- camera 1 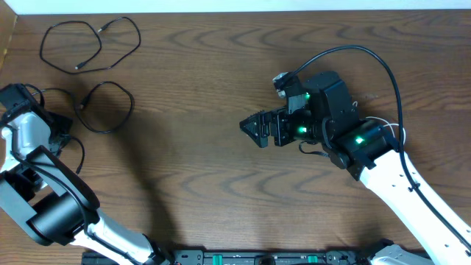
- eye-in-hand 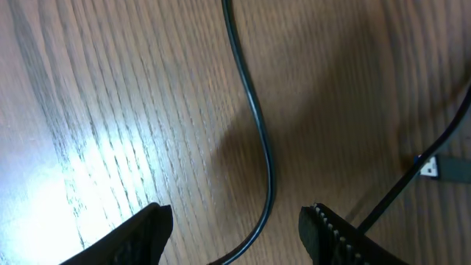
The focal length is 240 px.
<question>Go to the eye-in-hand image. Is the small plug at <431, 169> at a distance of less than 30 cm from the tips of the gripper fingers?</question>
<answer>Yep</answer>
